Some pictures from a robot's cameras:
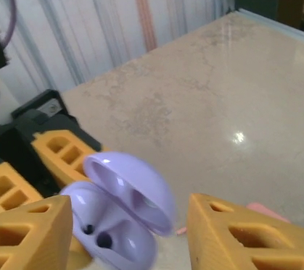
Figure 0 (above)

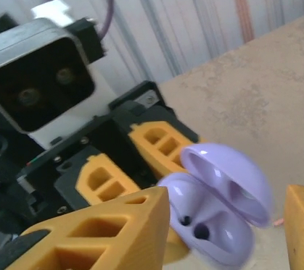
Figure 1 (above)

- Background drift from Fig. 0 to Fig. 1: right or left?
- Right.
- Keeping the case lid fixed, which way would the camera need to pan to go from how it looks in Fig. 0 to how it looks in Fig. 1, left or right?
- Left.
